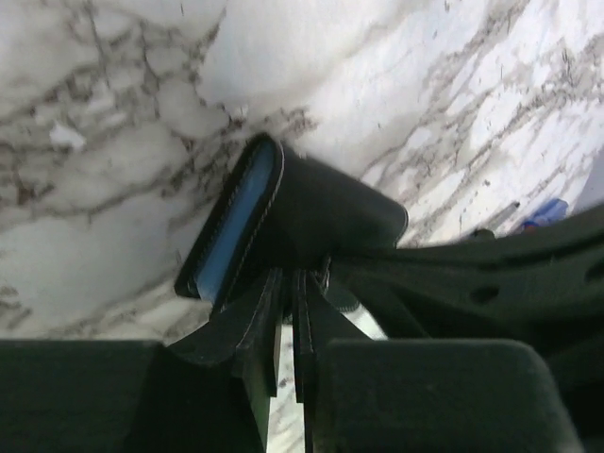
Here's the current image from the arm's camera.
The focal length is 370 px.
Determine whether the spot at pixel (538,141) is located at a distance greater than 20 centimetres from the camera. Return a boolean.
True
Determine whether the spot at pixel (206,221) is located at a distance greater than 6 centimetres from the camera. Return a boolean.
True
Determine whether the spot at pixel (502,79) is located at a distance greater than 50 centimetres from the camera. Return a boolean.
False
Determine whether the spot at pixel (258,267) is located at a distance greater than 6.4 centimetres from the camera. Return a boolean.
True
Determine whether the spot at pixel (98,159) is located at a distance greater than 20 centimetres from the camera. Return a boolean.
False
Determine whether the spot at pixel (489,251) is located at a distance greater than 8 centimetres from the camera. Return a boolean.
True
